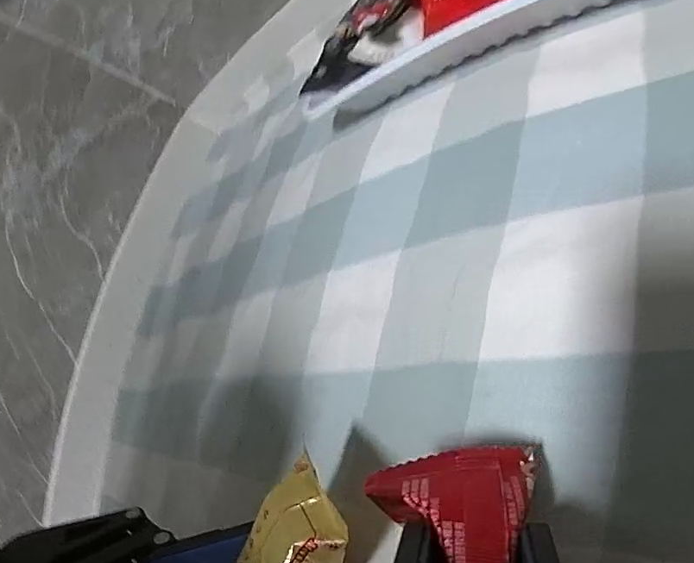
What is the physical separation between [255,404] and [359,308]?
8.9cm

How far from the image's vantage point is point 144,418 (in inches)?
17.68

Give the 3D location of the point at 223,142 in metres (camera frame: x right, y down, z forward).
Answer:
(-0.155, -0.174, 0.627)

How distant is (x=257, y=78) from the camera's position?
600 mm

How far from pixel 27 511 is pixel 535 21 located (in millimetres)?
658

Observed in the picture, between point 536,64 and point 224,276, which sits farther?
point 224,276

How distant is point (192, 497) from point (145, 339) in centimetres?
26.3

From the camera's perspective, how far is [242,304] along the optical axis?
1.160 feet

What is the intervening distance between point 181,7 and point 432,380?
21.51 inches

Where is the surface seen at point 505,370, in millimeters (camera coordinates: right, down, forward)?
(50, 28, 159)

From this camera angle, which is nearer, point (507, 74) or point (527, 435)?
point (527, 435)

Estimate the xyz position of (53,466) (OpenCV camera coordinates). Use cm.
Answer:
(-35.9, 18.6, 53.0)

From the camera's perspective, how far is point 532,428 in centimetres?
14.2

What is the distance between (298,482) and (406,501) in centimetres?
5.3

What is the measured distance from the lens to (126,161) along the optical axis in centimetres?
65.0

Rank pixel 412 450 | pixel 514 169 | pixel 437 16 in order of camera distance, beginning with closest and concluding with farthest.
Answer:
pixel 412 450, pixel 514 169, pixel 437 16

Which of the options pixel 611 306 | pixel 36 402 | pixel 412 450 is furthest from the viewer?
pixel 36 402

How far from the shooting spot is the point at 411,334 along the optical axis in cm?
20.3

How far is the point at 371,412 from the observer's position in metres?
0.202

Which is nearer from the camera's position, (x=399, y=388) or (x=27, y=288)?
(x=399, y=388)

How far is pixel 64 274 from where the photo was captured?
22.89 inches

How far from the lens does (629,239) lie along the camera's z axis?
0.469 ft

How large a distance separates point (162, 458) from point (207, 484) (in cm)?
9.8
